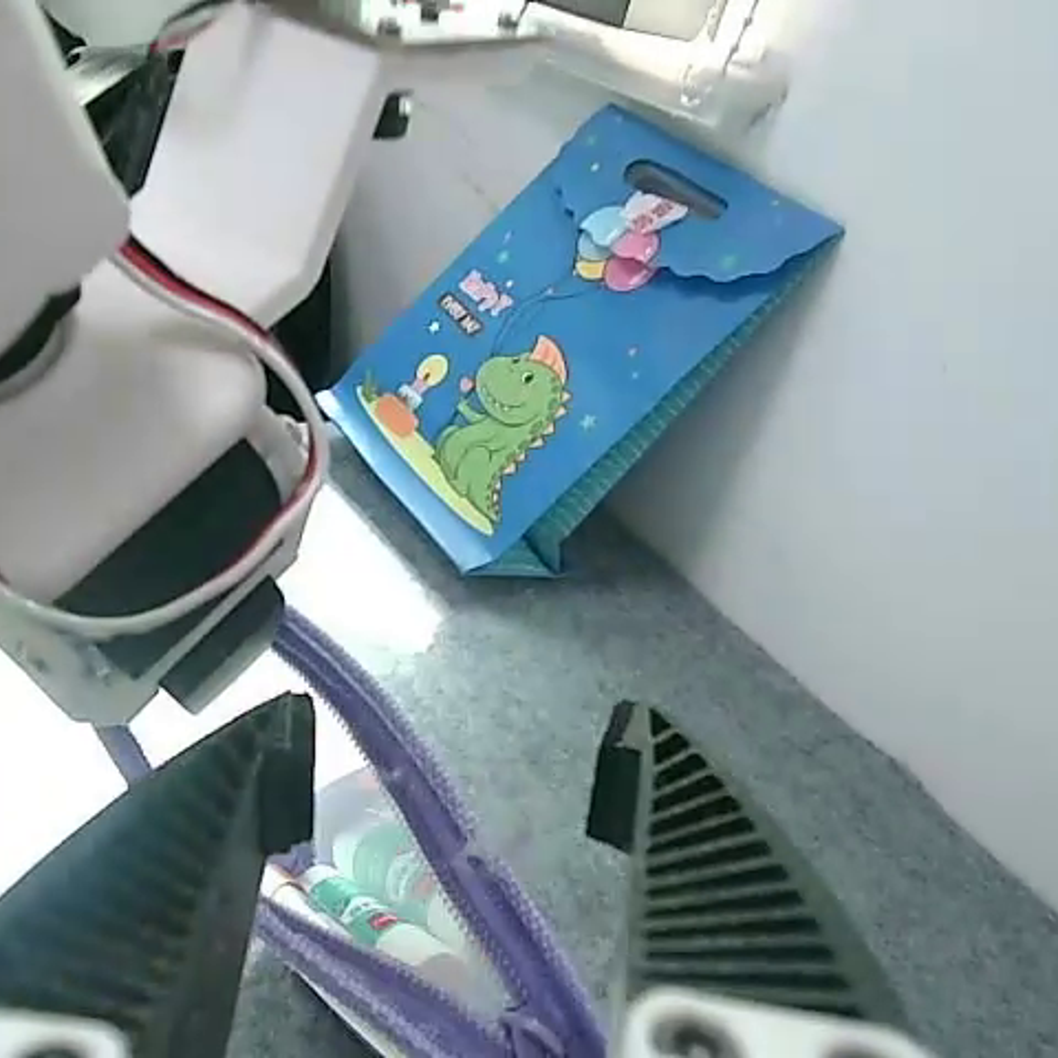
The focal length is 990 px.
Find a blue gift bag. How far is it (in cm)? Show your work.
Position in the image: (578, 331)
Edges: (413, 513), (715, 159)
Span in pixels = √((715 − 413)² + (513 − 159)²) = 465 px
Actual span ≈ 24.6 cm
Depth = focal length × actual span ÷ span in pixels = 990 × 24.6 ÷ 465 = 52.4 cm
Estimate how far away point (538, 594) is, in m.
0.556
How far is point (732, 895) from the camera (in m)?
0.090
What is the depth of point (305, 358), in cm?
88.1
